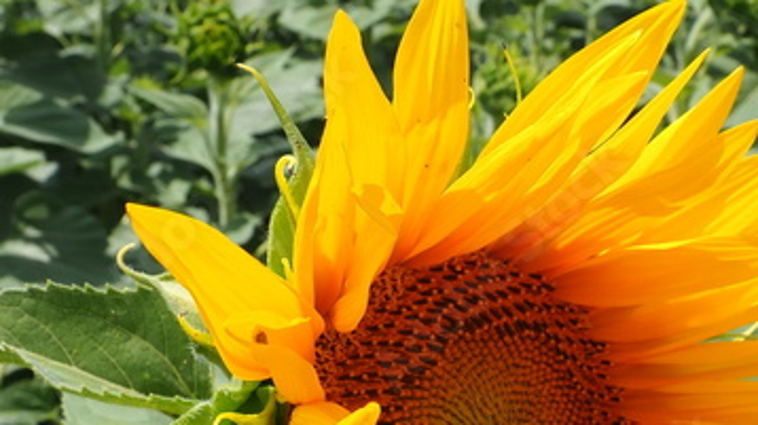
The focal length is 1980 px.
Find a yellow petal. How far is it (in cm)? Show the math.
Location: (350, 178)
Opposite edges: (346, 326), (358, 30)
Apparent span = √((358 − 346)² + (326 − 30)²) = 296 px
Physical span ≈ 7.7 cm
Distance = focal length × physical span ÷ apparent span = 1980 × 7.7 ÷ 296 = 51.5 cm
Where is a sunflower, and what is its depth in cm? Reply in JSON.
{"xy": [536, 402], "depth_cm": 58.4}
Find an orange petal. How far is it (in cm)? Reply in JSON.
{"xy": [432, 96], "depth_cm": 52.7}
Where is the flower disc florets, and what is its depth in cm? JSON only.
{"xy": [481, 423], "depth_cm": 56.5}
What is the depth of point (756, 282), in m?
0.58
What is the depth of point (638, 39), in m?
0.54
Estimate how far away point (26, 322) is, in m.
0.56
